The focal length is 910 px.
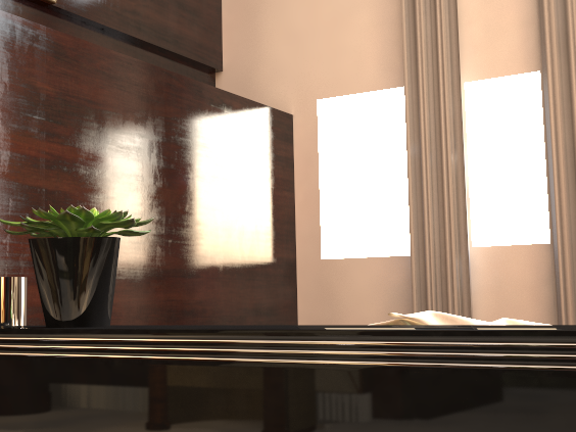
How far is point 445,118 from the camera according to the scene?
5.88 m

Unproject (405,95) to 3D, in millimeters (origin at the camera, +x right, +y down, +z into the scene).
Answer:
(768, -791, 6021)

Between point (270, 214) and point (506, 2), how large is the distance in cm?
203

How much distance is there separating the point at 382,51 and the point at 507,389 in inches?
212

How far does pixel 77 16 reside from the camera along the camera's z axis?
5.45m

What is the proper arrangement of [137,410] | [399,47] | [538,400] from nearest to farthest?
[538,400], [137,410], [399,47]

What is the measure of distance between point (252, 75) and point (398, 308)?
2.04 m

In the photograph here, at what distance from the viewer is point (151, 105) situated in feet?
16.5

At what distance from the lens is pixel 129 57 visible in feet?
16.0

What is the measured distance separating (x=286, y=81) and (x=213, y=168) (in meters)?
1.31

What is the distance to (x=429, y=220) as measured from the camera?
5.88m

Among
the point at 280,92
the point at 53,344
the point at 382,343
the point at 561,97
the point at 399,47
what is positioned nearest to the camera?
the point at 382,343

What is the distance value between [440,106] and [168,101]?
5.96 ft

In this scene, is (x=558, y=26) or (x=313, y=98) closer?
(x=558, y=26)

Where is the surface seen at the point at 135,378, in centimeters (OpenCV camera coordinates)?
(-22, 23, 129)

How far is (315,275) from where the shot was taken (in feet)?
20.8

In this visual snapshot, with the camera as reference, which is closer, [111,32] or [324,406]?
[324,406]

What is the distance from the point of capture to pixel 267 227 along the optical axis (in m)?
6.10

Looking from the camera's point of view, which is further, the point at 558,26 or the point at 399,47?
the point at 399,47

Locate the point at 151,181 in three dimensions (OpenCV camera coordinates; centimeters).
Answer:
(-76, -19, 499)

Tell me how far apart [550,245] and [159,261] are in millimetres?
2340

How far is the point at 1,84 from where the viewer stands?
13.2 feet

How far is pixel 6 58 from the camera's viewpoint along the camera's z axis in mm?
4062
